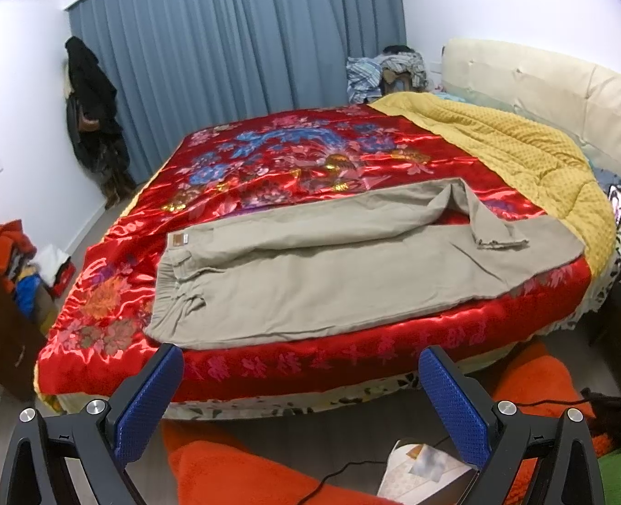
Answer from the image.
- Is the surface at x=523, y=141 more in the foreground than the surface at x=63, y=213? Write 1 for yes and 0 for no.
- 1
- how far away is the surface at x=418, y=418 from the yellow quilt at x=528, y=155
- It comes to 97.7 cm.
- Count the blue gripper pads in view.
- Two
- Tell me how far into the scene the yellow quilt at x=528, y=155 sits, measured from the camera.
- Estimated at 77.2 cm.
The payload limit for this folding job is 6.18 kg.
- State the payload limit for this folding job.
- 6.18 kg
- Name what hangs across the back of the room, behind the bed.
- A blue-grey curtain
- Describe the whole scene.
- A pair of beige trousers lies across a bed with a shiny red floral cover in a bedroom. A yellow quilt is pushed toward the cream headboard, a blue-grey curtain hangs behind the bed, and clothes are hung or piled around the room. Two gripper fingers with blue pads reach in from the bottom, where someone's orange-clad legs are also visible.
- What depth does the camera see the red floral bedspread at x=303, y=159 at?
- Looks like 96.0 cm.
